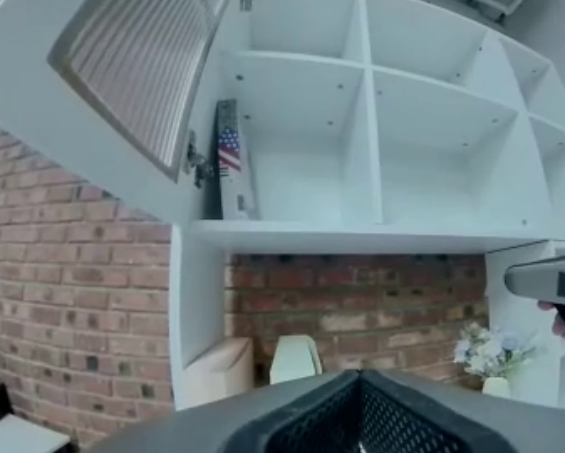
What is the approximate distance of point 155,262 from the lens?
662 millimetres

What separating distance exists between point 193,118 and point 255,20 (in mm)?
486

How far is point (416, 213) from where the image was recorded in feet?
1.99

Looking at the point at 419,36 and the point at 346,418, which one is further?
the point at 419,36

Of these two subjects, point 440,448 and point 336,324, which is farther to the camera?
point 336,324

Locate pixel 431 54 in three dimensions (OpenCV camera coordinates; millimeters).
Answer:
(431, -563, 627)

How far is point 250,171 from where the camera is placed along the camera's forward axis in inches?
24.50

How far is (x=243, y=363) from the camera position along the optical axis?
42.0 centimetres

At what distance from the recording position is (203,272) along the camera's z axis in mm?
442

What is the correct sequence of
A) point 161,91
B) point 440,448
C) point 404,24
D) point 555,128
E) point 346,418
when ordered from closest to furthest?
point 440,448 < point 346,418 < point 161,91 < point 555,128 < point 404,24

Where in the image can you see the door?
(138,36)

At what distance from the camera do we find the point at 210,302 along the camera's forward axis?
465 millimetres

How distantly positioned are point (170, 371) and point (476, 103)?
982 millimetres

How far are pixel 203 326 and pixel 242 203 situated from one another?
214 millimetres

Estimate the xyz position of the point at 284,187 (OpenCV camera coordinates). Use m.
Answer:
(0.003, -0.095, 0.622)

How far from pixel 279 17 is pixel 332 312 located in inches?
31.96

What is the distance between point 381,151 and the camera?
0.65 metres

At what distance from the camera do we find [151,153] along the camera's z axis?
0.27 m
